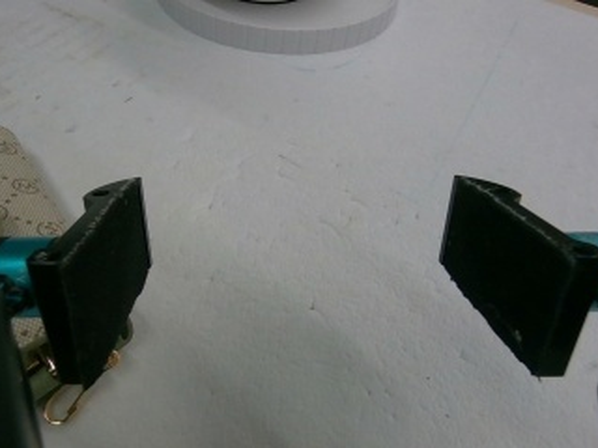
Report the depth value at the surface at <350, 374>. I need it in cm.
It's 13.2 centimetres away.
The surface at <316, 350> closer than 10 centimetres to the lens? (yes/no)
no
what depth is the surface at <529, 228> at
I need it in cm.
The surface at <529, 228> sits about 8.2 centimetres away.
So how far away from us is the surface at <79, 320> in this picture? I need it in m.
0.071 metres from the camera.
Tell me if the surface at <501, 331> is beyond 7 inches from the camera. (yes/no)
no
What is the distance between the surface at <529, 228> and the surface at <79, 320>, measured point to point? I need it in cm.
It comes to 8.7 centimetres.
